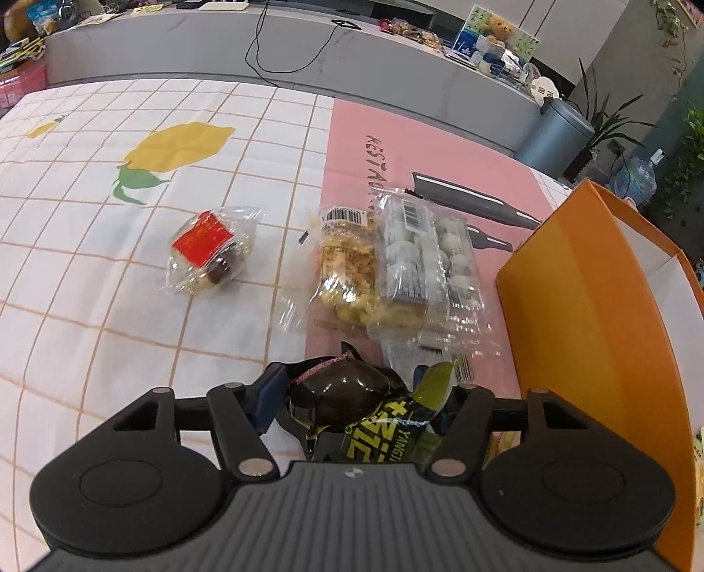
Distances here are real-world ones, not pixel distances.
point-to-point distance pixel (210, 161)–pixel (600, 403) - 31.7 centimetres
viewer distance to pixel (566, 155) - 112.9 centimetres
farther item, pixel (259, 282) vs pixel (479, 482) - pixel (259, 282)
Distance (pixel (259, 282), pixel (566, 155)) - 150.5 centimetres
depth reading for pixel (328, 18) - 96.6 centimetres
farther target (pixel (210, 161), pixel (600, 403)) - pixel (210, 161)
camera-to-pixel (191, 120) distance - 25.8 centimetres
